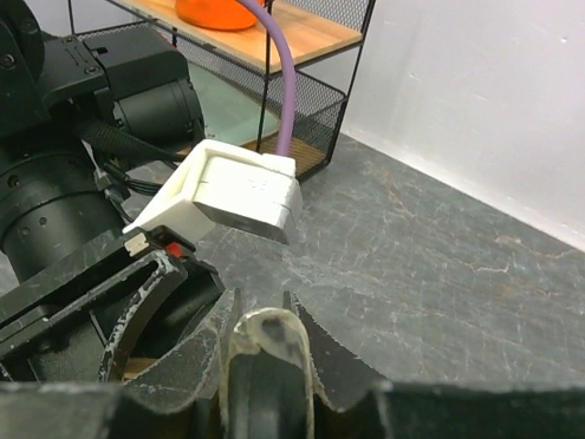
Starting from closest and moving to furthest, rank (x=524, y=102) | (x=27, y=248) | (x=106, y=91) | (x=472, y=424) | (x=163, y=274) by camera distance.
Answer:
(x=472, y=424) → (x=163, y=274) → (x=27, y=248) → (x=106, y=91) → (x=524, y=102)

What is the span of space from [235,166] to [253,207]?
0.020 meters

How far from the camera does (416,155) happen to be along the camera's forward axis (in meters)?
0.652

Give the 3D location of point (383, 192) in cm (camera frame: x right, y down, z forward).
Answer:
(11.2, -3.2, 57.9)

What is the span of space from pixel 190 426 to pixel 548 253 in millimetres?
574

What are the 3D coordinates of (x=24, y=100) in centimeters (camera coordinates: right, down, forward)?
(-11.3, -5.0, 19.0)

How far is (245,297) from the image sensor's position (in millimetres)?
412

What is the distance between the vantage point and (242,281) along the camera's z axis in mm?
428

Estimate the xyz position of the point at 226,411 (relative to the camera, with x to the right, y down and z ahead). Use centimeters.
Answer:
(-1.3, 3.7, 8.7)

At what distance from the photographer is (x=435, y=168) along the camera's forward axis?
641 millimetres

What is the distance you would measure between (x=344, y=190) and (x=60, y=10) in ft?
1.620

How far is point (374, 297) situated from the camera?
0.443 m

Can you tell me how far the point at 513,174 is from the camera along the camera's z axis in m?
0.596

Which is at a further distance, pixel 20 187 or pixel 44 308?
pixel 20 187

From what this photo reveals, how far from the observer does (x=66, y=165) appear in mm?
220

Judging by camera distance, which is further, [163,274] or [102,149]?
[102,149]

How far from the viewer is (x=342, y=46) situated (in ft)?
1.543

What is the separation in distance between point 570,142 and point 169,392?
0.591 metres

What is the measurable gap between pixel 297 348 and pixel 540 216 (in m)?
0.593

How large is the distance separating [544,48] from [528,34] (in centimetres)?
2.3

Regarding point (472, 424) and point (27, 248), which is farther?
point (27, 248)

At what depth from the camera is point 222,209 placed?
0.633 ft

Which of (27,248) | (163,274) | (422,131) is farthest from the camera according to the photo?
(422,131)
